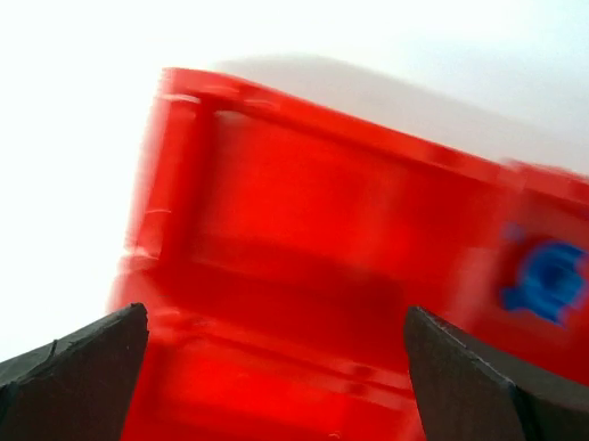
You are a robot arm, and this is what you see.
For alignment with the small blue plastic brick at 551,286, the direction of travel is right.
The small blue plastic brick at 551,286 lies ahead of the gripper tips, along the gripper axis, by 0.079 m.
